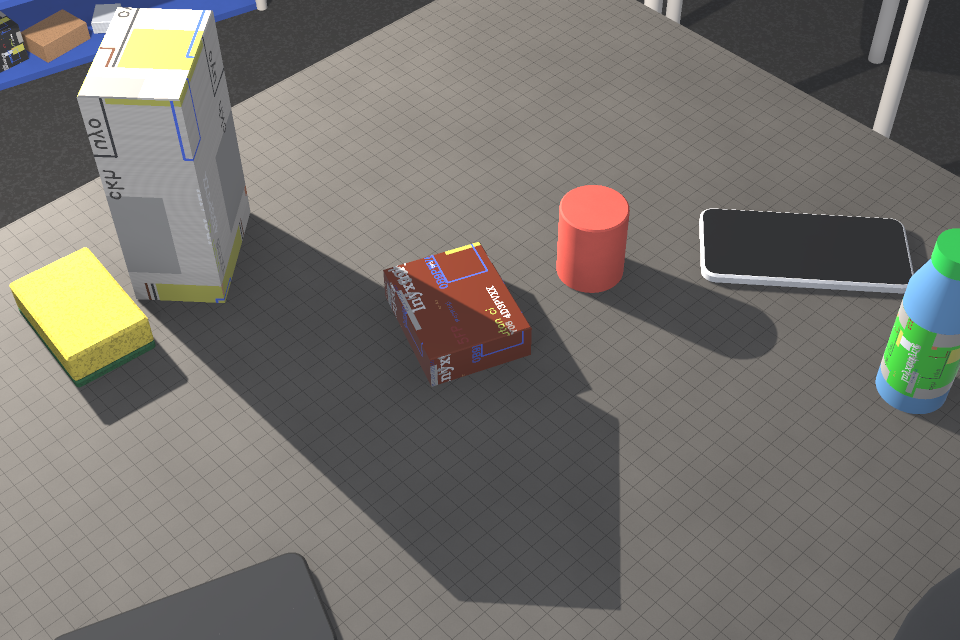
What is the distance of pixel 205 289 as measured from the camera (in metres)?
0.864

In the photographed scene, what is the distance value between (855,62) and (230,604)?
6.410 ft

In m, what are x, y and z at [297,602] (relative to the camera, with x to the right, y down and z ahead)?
(-0.101, 0.156, 0.707)

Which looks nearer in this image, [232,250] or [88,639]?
[88,639]

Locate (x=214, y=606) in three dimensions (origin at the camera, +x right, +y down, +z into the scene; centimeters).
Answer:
(-14.6, 15.8, 70.6)

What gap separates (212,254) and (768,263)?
1.239 ft

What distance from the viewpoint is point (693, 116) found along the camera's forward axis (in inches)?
39.68

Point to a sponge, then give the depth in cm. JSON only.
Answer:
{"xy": [83, 316], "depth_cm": 82.7}

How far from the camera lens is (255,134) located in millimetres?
996

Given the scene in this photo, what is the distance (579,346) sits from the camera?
2.771 feet

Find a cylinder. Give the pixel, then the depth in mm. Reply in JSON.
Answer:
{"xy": [592, 238], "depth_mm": 839}

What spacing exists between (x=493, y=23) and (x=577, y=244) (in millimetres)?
326

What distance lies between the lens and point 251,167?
0.970 meters

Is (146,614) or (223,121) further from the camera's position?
(223,121)

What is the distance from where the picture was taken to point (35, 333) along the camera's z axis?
85.6 centimetres

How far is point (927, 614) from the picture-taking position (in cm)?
68.8

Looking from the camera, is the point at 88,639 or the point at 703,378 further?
the point at 703,378

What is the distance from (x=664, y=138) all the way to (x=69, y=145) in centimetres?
149.8

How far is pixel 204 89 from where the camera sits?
0.798 meters
